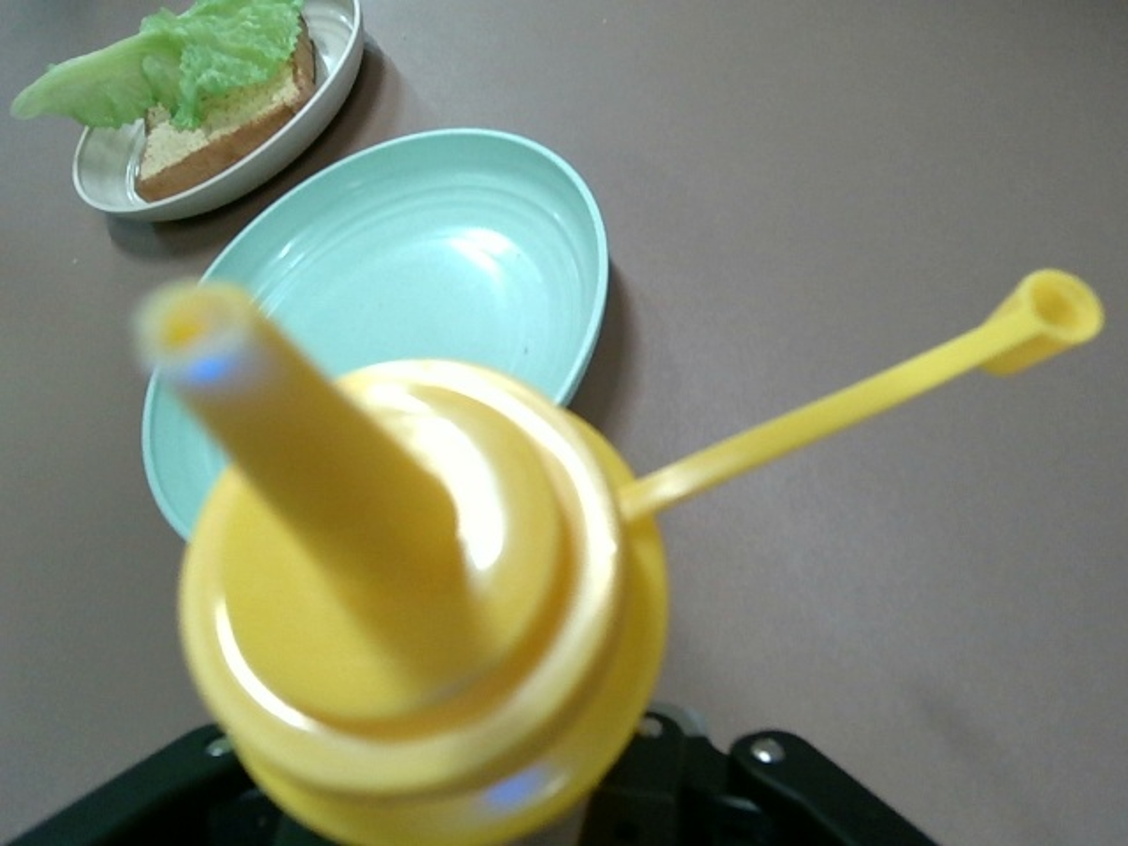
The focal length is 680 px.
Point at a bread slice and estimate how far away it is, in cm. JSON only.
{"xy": [178, 157], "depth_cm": 37.7}
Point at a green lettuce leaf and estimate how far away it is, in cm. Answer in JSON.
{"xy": [224, 44], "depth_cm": 37.5}
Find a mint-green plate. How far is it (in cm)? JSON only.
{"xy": [452, 242], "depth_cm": 29.2}
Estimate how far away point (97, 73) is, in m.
0.38
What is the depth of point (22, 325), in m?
0.39
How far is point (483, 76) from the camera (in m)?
0.35
